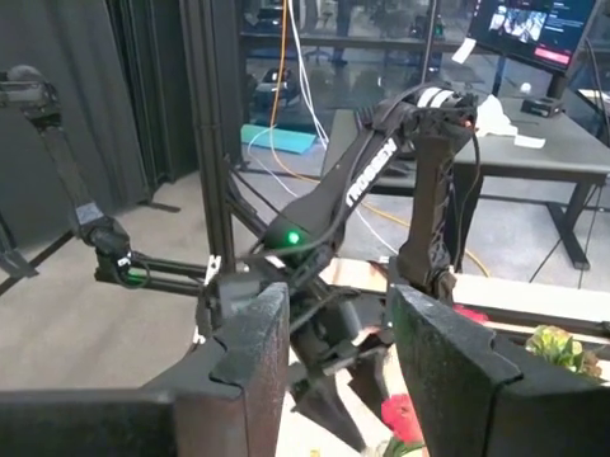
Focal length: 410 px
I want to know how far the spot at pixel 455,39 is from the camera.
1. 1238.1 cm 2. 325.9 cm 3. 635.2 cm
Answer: 2
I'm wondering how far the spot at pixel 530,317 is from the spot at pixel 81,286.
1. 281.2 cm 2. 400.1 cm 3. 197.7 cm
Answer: 3
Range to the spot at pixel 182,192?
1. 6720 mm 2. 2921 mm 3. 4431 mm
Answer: 2
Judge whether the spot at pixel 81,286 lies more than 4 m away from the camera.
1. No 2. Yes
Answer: 1
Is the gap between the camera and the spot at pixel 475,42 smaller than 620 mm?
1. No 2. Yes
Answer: 1
